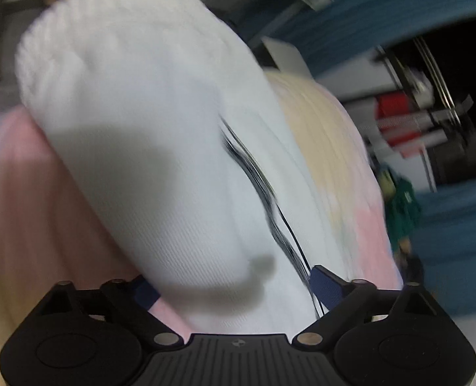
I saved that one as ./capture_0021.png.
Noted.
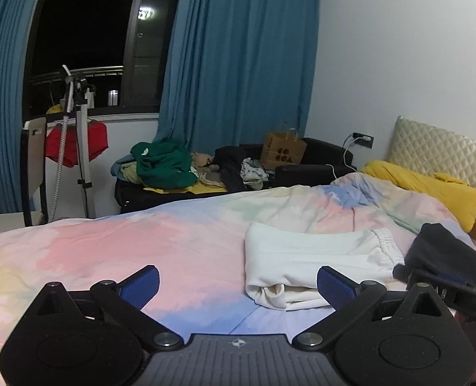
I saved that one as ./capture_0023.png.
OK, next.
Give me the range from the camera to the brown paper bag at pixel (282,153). 2.05 m.
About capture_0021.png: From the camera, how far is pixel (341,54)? 1.41 m.
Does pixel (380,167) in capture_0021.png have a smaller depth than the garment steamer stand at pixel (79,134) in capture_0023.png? No.
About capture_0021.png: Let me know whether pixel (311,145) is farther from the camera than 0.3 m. Yes.
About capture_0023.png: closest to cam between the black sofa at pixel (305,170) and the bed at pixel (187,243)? The bed.
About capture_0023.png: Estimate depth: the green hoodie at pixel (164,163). 1.53 m.
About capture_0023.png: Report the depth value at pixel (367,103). 1.66 m.
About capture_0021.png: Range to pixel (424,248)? 1.55 m.
